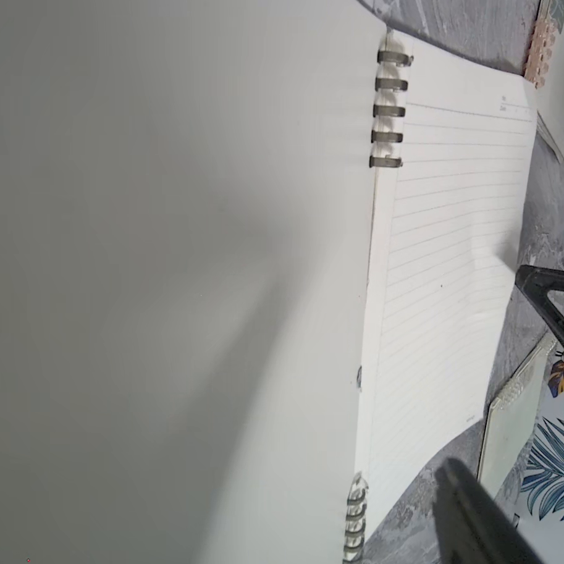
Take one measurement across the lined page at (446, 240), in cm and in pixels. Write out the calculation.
Physical span ≈ 25.9 cm
Edges: (425, 463), (464, 60)
Span in the image = sqrt((464 - 425)^2 + (463 - 60)^2) = 405 px
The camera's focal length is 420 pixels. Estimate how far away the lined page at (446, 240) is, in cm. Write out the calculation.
Distance from the camera = focal length * physical span / span in the image = 420 * 25.9 / 405 = 26.9 cm
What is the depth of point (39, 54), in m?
0.086
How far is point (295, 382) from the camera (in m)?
0.173
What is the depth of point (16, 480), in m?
0.101
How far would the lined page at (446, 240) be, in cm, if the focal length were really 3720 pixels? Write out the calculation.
Distance from the camera = focal length * physical span / span in the image = 3720 * 25.9 / 405 = 237.9 cm
